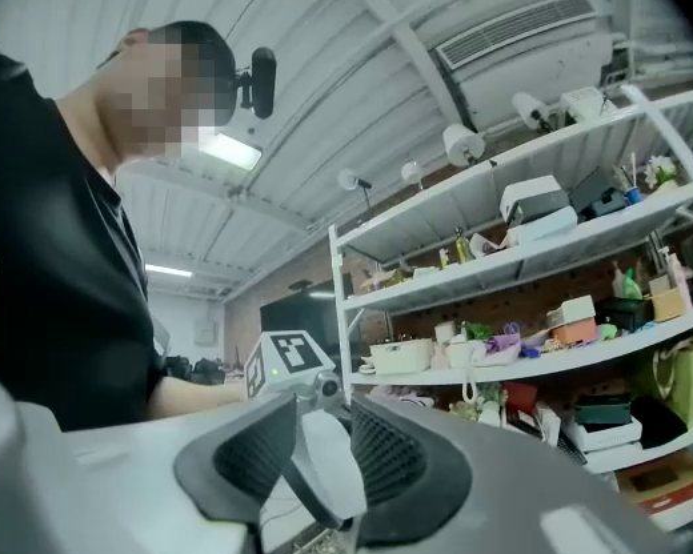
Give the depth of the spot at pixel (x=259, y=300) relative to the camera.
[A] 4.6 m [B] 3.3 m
B
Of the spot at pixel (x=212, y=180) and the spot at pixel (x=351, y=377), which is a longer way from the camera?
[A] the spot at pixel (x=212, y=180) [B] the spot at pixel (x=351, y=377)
A
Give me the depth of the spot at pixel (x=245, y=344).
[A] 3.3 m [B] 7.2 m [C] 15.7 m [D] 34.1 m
A
